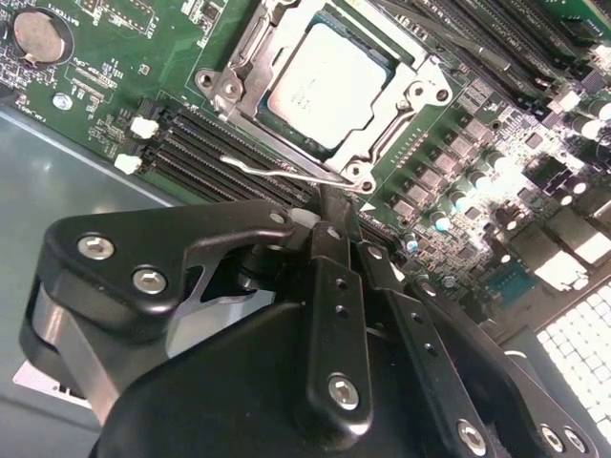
Tell me how far into the scene the spot at pixel [342, 218] sits, measured from the camera. I need it in inches. Round it.
=> 6
Depth difference? the spot at pixel [491, 96] vs. the spot at pixel [259, 239]. I need it in inches. Round it.
=> 3
Is it the spot at pixel [369, 163] or the spot at pixel [283, 356] that's farther from the camera?
=> spot at pixel [369, 163]
dist the spot at pixel [259, 239] to the spot at pixel [116, 388] in inches? Round it.
=> 2
Estimate the distance that separates the spot at pixel [369, 163] and the spot at pixel [342, 218]. I need it in inches. Round it.
=> 2
